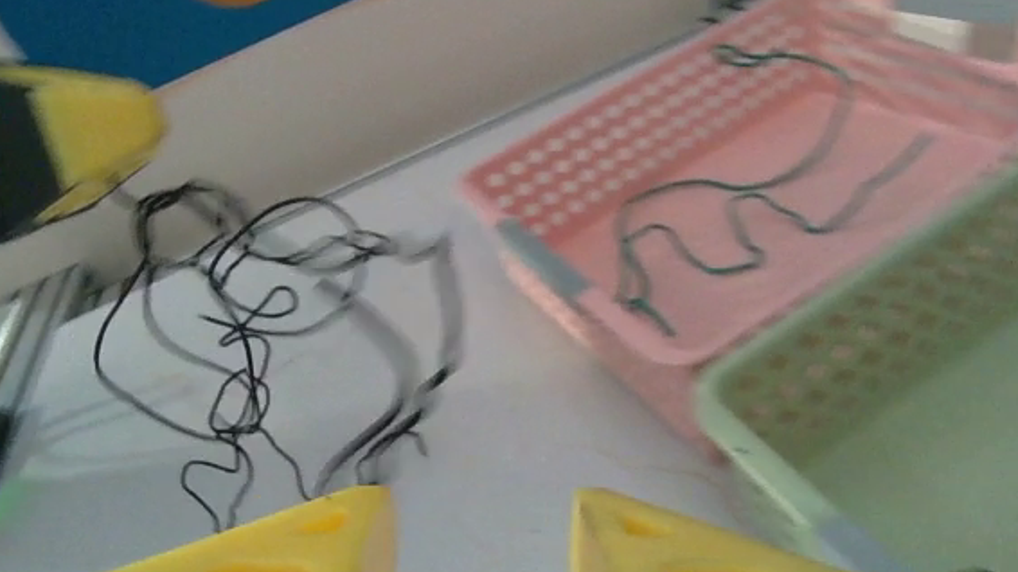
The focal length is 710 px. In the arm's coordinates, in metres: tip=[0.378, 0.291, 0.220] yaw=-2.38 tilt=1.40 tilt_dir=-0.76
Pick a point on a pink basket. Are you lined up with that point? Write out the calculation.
Pink basket: at (698, 116)
Spot straight below the gripper: below the image
Error right in the image ≈ 0.103 m
Error up in the image ≈ 0.384 m
Image right, in the arm's axes = (cos(yaw), sin(yaw)) = (cos(-2.38), sin(-2.38)) = (-0.724, -0.690)
Image up, in the arm's axes = (-sin(yaw), cos(yaw)) = (0.690, -0.724)
Move = error right × image right + error up × image up = 0.103 × (-0.724, -0.690) + 0.384 × (0.690, -0.724) = (0.190, -0.349) m
New position = tip + move = (0.378, 0.291) + (0.190, -0.349) = (0.568, -0.058) m
Distance to move = √(0.190² + (-0.349)²) = 0.397 m
Lined up (within 0.02 m)? 0.397 ≥ 0.02, so no
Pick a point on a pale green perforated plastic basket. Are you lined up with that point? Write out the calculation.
Pale green perforated plastic basket: at (882, 421)
Spot straight below the gripper: below the image
Error right in the image ≈ 0.118 m
Error up in the image ≈ 0.146 m
Image right, in the arm's axes = (cos(yaw), sin(yaw)) = (cos(-2.38), sin(-2.38)) = (-0.724, -0.690)
Image up, in the arm's axes = (-sin(yaw), cos(yaw)) = (0.690, -0.724)
Move = error right × image right + error up × image up = 0.118 × (-0.724, -0.690) + 0.146 × (0.690, -0.724) = (0.015, -0.187) m
New position = tip + move = (0.378, 0.291) + (0.015, -0.187) = (0.393, 0.104) m
Distance to move = √(0.015² + (-0.187)²) = 0.188 m
Lined up (within 0.02 m)? 0.188 ≥ 0.02, so no
